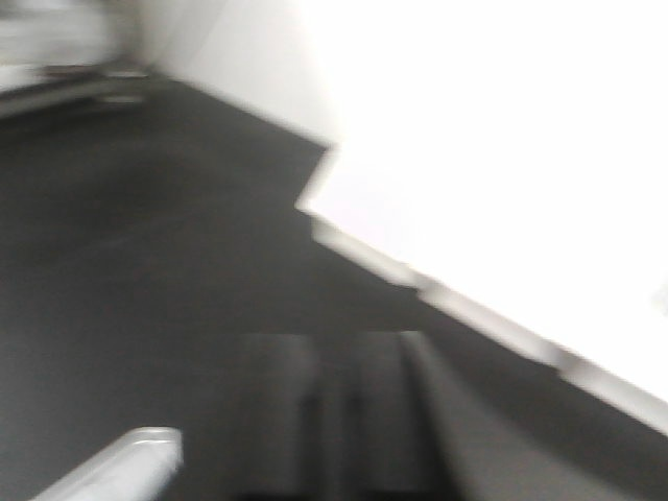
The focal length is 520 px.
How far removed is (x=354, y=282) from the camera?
1.910 ft

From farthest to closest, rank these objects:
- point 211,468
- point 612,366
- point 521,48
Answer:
point 521,48
point 612,366
point 211,468

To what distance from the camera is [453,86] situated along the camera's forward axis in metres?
0.701

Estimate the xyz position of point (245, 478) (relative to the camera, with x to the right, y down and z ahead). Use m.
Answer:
(-0.012, 0.033, 0.070)

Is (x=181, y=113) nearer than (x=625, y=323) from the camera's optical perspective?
No

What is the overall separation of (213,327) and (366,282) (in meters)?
0.176

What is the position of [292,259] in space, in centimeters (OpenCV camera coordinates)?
(-4.8, 3.1, 60.9)

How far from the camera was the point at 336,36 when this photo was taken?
0.766 m

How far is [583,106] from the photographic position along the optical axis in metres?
0.607

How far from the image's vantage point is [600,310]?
453 mm

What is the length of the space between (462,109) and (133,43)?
2.125 feet

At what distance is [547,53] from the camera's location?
23.99 inches

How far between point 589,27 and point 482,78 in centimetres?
14.3

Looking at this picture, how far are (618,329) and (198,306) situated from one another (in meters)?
0.396

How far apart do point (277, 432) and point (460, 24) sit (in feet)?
2.114

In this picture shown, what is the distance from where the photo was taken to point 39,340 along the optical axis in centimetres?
48.6

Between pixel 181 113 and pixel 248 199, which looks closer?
pixel 248 199

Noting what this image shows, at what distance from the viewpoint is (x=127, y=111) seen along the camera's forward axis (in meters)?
0.933

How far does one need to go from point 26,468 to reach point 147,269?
235 millimetres

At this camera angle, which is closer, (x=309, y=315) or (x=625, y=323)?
(x=625, y=323)

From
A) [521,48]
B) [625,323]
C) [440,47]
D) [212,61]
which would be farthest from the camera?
[212,61]

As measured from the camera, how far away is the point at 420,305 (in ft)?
1.825

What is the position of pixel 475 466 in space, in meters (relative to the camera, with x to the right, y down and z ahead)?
(0.019, 0.031, 0.069)
